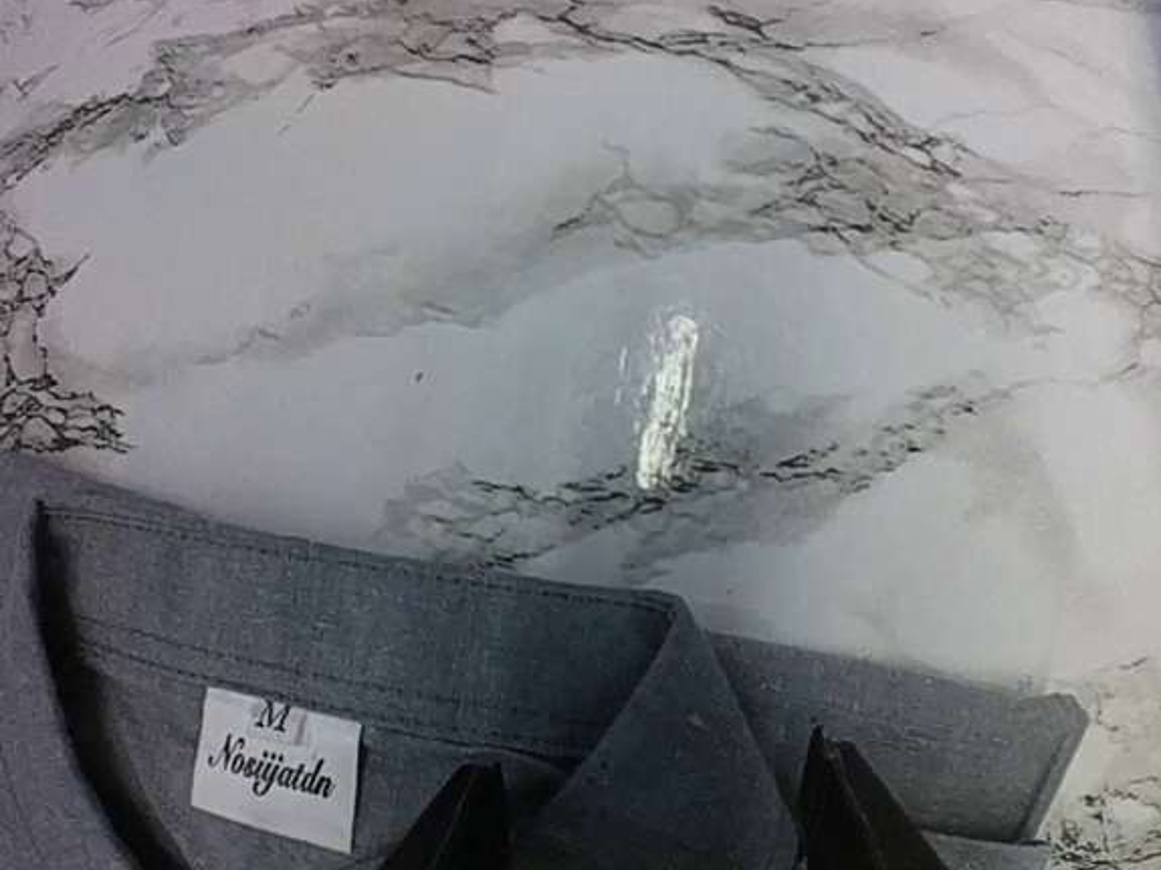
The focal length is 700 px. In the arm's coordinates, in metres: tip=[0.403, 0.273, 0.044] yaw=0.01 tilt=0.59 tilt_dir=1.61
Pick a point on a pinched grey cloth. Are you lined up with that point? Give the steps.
Pinched grey cloth: pixel (649, 737)
Going straight down, the gripper lands at: (637, 781)
Gap right in the image ≈ 0.002 m
Gap up in the image ≈ 0.007 m
Image right, in the arm's axes = (cos(yaw), sin(yaw)) = (cos(0.01), sin(0.01)) = (1.000, 0.010)
Image up, in the arm's axes = (-sin(yaw), cos(yaw)) = (-0.010, 1.000)
Move = gap right × image right + gap up × image up = 0.002 × (1.000, 0.010) + 0.007 × (-0.010, 1.000) = (0.002, 0.007) m
Target = tip + move = (0.403, 0.273) + (0.002, 0.007) = (0.405, 0.280) m
Distance to move = √(0.002² + 0.007²) = 0.007 m
Lined up (within 0.02 m)? 0.007 < 0.02, so yes
